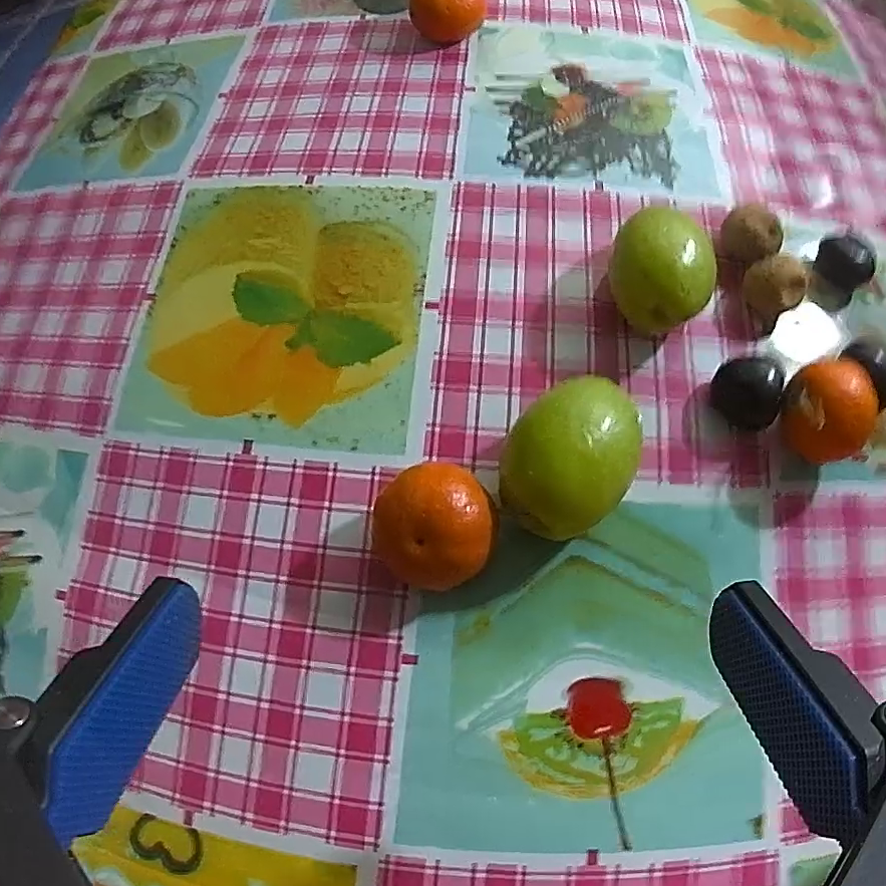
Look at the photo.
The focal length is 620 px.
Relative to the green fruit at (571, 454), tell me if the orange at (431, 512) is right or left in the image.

left

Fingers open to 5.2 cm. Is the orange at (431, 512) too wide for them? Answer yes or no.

no

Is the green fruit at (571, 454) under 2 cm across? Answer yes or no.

no

